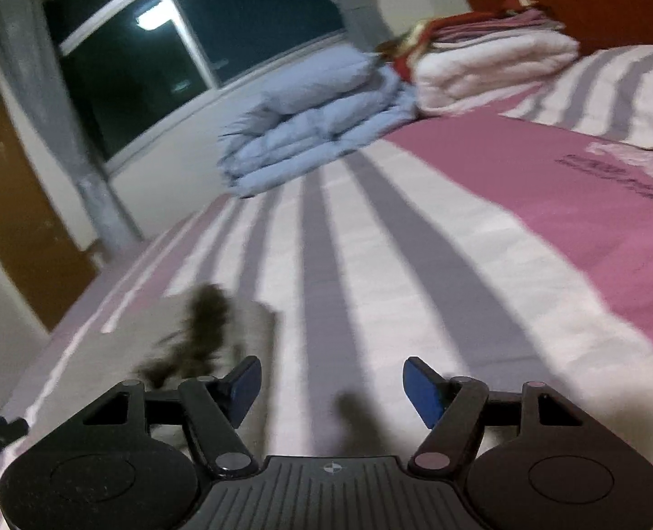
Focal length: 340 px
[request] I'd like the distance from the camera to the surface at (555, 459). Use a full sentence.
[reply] Seen from the camera, the surface at (555, 459) lies at a depth of 4.6 centimetres.
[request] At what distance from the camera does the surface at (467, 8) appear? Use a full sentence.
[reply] The camera sees the surface at (467, 8) at a depth of 101.0 centimetres.
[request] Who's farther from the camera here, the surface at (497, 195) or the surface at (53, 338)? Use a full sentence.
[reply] Between the surface at (497, 195) and the surface at (53, 338), the object deeper in the scene is the surface at (53, 338).
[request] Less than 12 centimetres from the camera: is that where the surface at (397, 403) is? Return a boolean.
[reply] false
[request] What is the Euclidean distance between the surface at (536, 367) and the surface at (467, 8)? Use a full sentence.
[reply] The segment joining the surface at (536, 367) and the surface at (467, 8) has a length of 150.2 centimetres.
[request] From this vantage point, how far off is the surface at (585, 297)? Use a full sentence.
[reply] The camera depth at the surface at (585, 297) is 16.1 centimetres.
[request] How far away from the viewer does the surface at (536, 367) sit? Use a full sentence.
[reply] The distance from the camera to the surface at (536, 367) is 14.5 centimetres.
